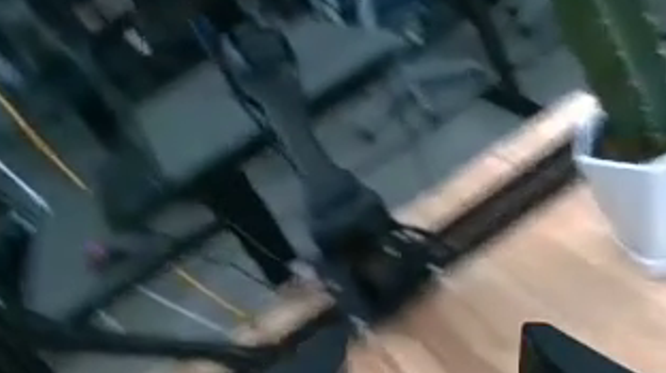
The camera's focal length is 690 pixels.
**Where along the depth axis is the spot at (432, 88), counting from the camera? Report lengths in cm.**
approx. 373.3 centimeters

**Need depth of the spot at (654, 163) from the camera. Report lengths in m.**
approx. 0.586 meters

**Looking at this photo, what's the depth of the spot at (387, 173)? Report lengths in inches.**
approx. 127.2 inches

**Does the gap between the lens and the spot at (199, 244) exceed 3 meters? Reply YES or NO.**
NO

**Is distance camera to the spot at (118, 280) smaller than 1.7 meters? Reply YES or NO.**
YES

